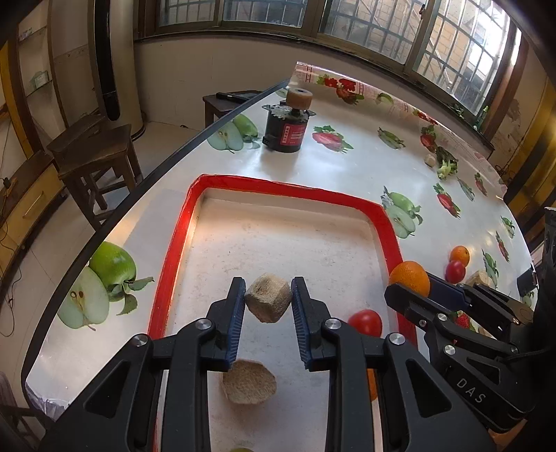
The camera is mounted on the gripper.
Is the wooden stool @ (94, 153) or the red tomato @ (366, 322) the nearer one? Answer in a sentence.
Of the wooden stool @ (94, 153) and the red tomato @ (366, 322), the camera is closer to the red tomato.
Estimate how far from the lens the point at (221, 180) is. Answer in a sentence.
The distance from the camera to the point at (221, 180) is 20.2 cm.
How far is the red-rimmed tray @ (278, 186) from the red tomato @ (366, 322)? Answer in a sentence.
The red tomato @ (366, 322) lies at a distance from the red-rimmed tray @ (278, 186) of about 14.6 cm.
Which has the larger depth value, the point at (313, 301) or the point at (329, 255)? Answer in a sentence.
Of the two, the point at (313, 301) and the point at (329, 255), the farther is the point at (329, 255).
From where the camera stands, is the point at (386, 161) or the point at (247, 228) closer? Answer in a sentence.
Between the point at (386, 161) and the point at (247, 228), the one more in the foreground is the point at (247, 228).
